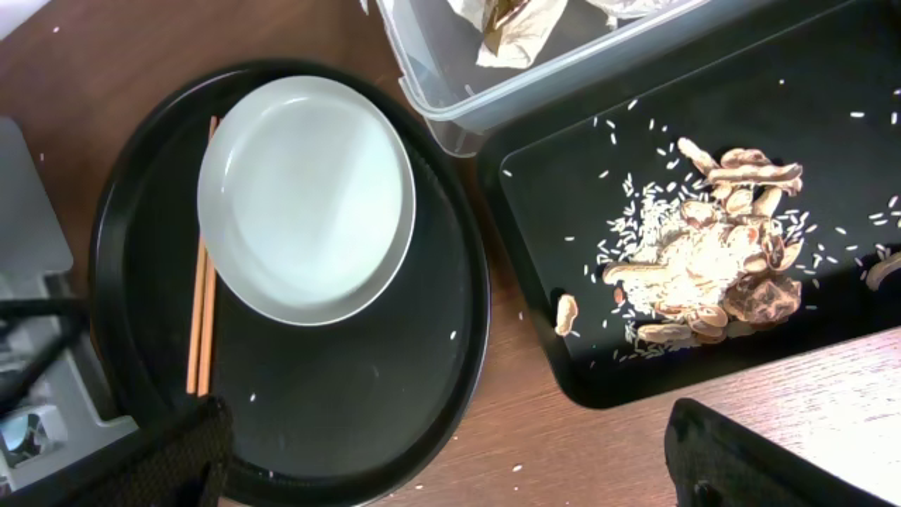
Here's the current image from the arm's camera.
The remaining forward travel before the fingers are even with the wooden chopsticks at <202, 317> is 10.4 inches.
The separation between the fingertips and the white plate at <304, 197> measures 11.9 inches.
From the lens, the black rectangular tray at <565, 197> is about 12.5 inches away.
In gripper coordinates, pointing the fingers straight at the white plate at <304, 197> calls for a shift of 4.5 inches to the left and 1.6 inches down.
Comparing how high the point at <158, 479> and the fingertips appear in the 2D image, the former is lower.
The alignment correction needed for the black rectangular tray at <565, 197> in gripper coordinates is 3.2 inches to the right and 1.0 inches down.
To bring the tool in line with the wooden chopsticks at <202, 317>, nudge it left.
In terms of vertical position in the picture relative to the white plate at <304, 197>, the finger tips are further down.
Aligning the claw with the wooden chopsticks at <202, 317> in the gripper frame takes 8.5 inches to the left and 5.7 inches down.
